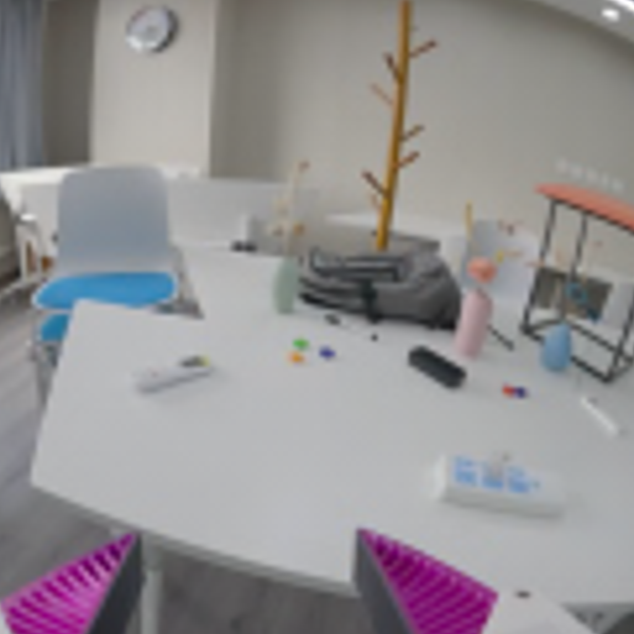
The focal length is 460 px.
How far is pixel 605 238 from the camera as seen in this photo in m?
2.918

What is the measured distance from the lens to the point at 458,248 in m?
2.468

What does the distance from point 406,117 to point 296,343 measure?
250.6 cm

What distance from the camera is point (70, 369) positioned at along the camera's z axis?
2.610 feet

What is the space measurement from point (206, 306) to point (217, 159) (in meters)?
2.196

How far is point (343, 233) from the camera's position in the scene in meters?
3.287

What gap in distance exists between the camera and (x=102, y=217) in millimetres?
1483

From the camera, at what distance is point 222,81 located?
9.380 feet

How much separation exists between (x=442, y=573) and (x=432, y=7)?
3.455 meters

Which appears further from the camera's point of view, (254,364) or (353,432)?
(254,364)

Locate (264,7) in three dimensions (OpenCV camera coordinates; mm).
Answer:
(-283, -2279, 2768)

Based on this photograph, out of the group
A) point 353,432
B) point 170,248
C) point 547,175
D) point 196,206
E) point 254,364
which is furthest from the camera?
point 547,175

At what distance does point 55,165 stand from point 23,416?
2610 mm

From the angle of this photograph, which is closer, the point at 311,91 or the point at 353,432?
the point at 353,432

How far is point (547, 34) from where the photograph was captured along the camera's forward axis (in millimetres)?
2465

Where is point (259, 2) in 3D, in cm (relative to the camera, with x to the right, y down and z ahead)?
(-31.9, -233.4, 276.0)

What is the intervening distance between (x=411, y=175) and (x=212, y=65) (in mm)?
1537

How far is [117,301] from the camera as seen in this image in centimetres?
126.7

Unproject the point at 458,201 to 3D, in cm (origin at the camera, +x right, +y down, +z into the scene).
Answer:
(101.9, -82.8, 309.2)

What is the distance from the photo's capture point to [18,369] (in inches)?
85.08

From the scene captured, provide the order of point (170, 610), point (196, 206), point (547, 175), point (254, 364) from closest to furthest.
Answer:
point (254, 364)
point (170, 610)
point (196, 206)
point (547, 175)

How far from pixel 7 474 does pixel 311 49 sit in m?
3.145

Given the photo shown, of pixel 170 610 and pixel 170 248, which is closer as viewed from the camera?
pixel 170 610
